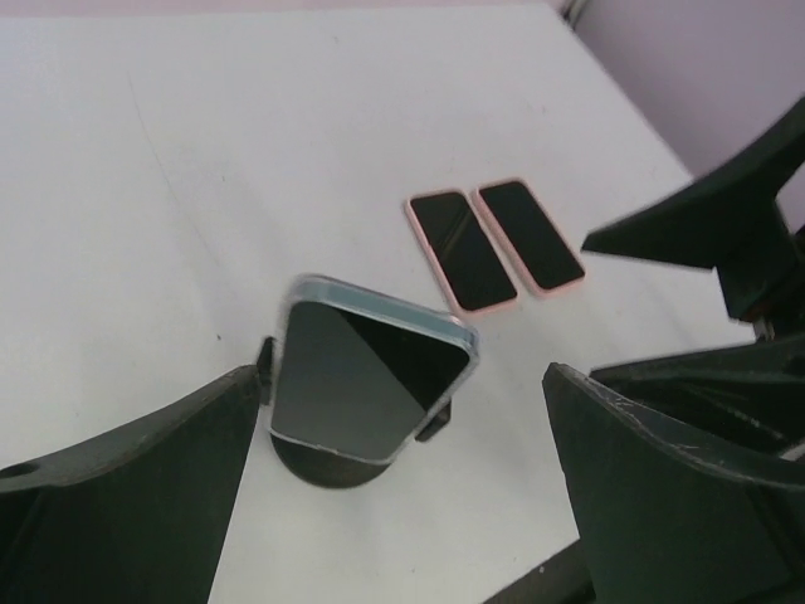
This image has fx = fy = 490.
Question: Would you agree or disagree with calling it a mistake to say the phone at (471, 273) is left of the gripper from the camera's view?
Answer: Agree.

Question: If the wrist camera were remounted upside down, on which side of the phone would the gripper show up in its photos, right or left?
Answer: Right.

